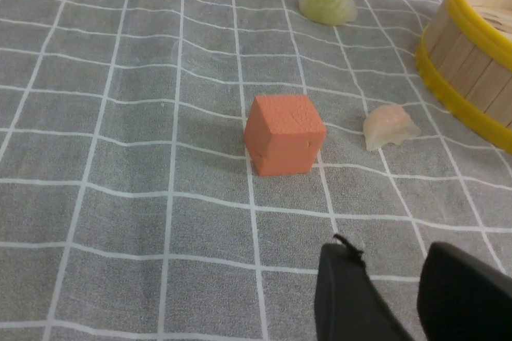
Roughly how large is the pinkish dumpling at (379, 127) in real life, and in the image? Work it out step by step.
True span ≈ 3.6 cm
Opposite edges: (363, 131), (411, 120)
Span in pixels = √((411 - 363)² + (131 - 120)²) = 49 px
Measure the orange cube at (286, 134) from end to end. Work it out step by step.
True span ≈ 5.3 cm
Opposite edges: (243, 136), (325, 133)
Span in pixels = √((325 - 243)² + (136 - 133)²) = 82 px
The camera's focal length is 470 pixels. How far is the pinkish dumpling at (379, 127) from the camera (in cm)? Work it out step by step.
Distance = focal length · true span / span in pixels = 470 · 3.6 / 49 = 34.5 cm
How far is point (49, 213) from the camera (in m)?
0.239
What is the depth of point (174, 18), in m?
0.391
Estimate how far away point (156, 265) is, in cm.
22.9
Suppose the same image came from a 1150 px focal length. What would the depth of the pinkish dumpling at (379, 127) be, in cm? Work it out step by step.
Distance = focal length · true span / span in pixels = 1150 · 3.6 / 49 = 84.5 cm
